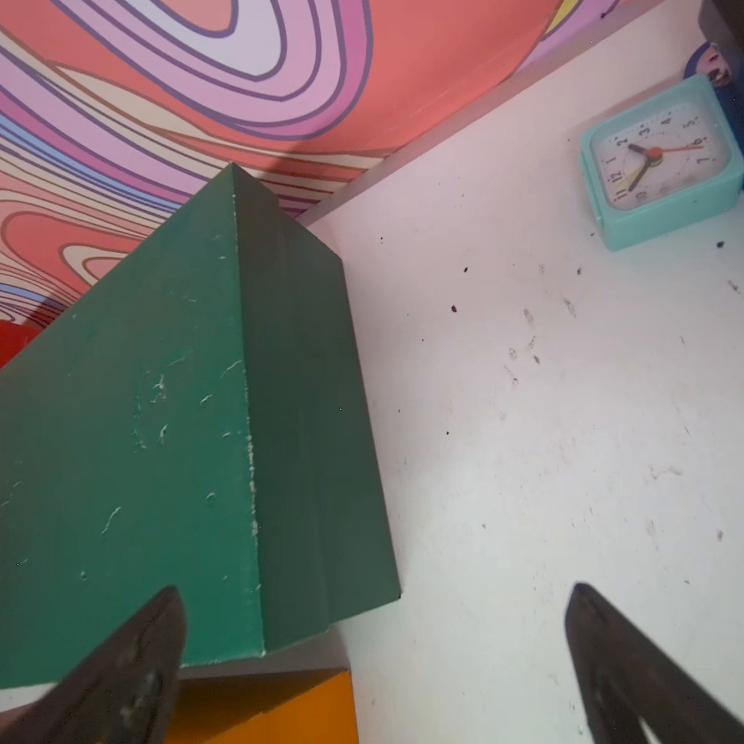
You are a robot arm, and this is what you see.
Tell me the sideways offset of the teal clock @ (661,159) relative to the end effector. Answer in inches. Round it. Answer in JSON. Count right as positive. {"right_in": 6}
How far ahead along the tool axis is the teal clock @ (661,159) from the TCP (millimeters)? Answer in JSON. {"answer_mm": 178}
